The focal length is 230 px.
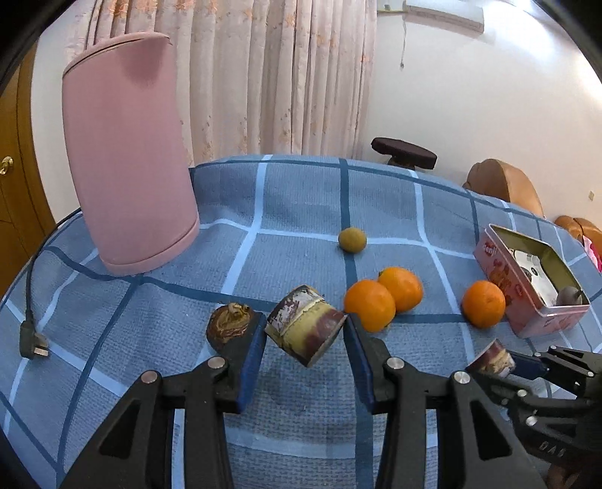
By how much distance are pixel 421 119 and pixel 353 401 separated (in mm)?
2588

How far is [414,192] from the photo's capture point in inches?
10.84

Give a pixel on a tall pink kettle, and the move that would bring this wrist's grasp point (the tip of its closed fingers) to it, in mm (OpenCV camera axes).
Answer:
[127, 161], offset (-143, -114, 5)

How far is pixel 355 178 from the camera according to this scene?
0.276 m

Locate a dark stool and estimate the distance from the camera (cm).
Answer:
[405,152], 164.6 cm

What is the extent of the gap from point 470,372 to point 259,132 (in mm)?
1271

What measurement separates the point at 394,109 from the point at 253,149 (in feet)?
5.792

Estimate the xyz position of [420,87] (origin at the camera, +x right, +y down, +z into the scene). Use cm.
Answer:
(118.2, -172.7, 162.7)

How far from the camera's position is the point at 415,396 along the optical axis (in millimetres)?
57

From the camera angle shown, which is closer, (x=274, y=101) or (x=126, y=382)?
(x=126, y=382)

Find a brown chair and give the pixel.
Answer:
[504, 186]

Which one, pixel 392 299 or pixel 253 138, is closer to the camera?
pixel 392 299

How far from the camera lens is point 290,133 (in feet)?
3.892

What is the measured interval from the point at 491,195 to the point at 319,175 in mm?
1458

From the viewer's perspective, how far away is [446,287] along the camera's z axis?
7.89 inches

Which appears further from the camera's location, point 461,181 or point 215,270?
point 461,181

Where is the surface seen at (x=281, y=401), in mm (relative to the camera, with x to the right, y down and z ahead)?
(-13, 85, 120)

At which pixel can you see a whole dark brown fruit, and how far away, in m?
(229,325), 0.137 m

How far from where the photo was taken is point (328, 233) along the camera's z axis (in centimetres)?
25.8

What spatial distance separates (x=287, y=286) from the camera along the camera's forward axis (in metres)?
0.194

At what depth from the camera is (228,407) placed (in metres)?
0.062
